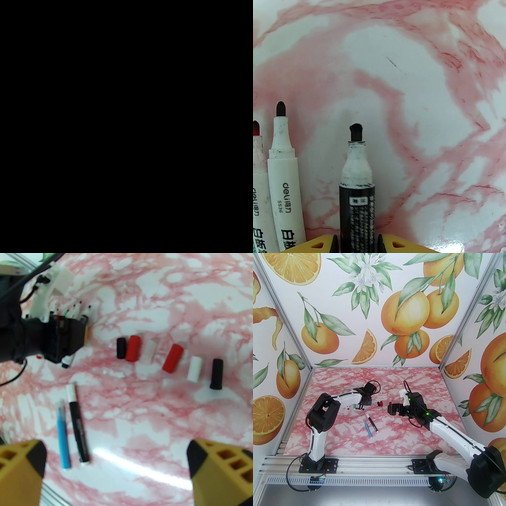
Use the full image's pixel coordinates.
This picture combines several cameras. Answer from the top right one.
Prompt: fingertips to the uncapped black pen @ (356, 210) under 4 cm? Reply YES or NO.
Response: YES.

